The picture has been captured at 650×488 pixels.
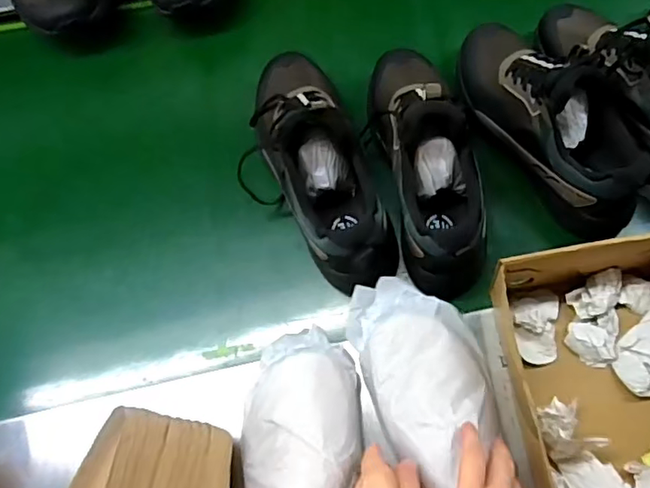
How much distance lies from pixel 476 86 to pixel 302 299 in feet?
1.121

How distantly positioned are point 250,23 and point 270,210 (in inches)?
11.90

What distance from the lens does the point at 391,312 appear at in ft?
1.802

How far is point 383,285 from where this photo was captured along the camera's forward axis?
58.5cm

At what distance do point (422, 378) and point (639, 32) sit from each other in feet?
1.565

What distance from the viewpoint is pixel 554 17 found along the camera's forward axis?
25.68 inches

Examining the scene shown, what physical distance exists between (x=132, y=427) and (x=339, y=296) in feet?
0.830

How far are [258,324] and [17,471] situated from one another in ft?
0.871

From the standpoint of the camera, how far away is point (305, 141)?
0.572 meters

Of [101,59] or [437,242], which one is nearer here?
[437,242]

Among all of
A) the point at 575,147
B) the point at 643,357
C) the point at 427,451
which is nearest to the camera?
the point at 427,451

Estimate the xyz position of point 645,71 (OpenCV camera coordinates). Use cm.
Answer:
(35.1, -18.8, 53.6)

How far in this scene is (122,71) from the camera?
81.2 centimetres

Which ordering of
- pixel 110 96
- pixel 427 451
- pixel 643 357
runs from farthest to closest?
pixel 110 96 > pixel 643 357 > pixel 427 451

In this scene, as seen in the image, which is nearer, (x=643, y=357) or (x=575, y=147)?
(x=643, y=357)

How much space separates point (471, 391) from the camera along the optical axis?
1.655 ft

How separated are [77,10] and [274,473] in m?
0.614

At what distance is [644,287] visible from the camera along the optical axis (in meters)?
0.547

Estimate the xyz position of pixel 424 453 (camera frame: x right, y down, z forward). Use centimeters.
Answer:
(8.8, 17.8, 47.0)

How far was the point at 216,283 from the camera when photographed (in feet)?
2.197

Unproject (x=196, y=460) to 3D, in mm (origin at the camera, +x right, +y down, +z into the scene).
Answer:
(-102, 180, 500)

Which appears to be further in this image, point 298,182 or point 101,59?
point 101,59

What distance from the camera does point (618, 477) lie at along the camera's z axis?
1.610ft
